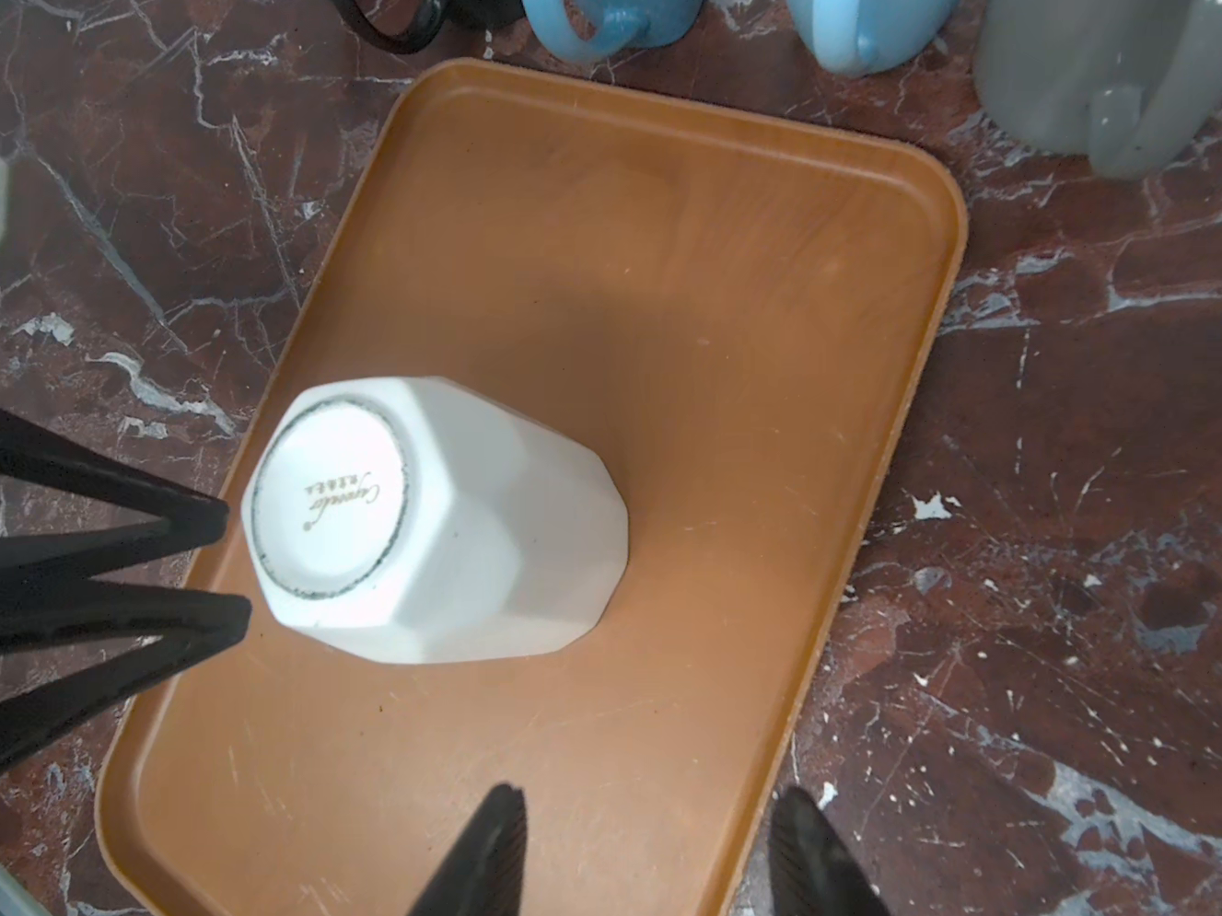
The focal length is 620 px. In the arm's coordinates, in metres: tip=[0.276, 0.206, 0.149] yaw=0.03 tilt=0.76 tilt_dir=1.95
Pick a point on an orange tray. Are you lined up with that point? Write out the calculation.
Orange tray: at (671, 272)
Going straight down, the gripper lands at: (748, 701)
Offset right in the image: about -0.024 m
Offset up in the image: about 0.159 m
Image right, in the arm's axes = (cos(yaw), sin(yaw)) = (cos(0.03), sin(0.03)) = (1.000, 0.030)
Image up, in the arm's axes = (-sin(yaw), cos(yaw)) = (-0.030, 1.000)
Move = offset right * image right + offset up * image up = -0.024 * (1.000, 0.030) + 0.159 * (-0.030, 1.000) = (-0.029, 0.158) m
Goal = tip + move = (0.276, 0.206) + (-0.029, 0.158) = (0.247, 0.364) m
Distance to move = sqrt((-0.029)^2 + 0.158^2) = 0.161 m
Lined up (within 0.02 m)? 0.161 >= 0.02, so no
